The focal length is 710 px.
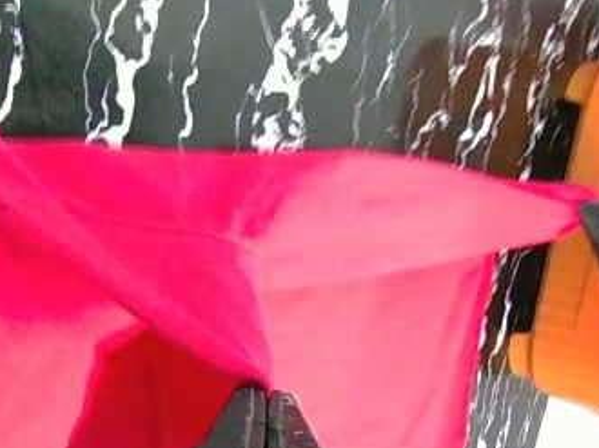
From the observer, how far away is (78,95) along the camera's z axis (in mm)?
294

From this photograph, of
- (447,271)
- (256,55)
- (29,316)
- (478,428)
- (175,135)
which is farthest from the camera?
(478,428)

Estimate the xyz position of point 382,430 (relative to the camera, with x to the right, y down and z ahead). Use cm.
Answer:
(6.2, 15.7, 52.4)

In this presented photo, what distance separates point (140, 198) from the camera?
0.284 m

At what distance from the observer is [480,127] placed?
0.584 metres

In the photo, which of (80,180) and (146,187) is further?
(146,187)

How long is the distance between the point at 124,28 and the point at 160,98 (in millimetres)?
35

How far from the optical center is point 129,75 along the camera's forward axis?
12.28 inches

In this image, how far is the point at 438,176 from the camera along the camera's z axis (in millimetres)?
464

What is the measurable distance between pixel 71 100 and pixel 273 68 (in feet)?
0.409

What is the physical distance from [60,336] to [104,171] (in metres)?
0.067

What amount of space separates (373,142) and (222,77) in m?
0.141

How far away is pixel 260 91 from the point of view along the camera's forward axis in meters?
0.379

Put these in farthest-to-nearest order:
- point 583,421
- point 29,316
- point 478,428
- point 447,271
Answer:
point 583,421, point 478,428, point 447,271, point 29,316

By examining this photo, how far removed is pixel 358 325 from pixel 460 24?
0.756ft

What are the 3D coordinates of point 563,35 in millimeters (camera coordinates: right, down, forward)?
(245, -174, 688)

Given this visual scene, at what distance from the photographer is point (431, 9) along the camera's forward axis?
497 mm

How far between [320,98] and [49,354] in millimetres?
221

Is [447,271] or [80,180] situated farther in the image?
[447,271]

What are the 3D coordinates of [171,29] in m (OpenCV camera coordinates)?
(-0.058, -0.086, 0.327)

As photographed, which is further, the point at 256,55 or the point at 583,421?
the point at 583,421

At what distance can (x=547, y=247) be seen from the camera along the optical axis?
743 mm

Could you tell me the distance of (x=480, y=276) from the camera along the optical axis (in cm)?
60.3
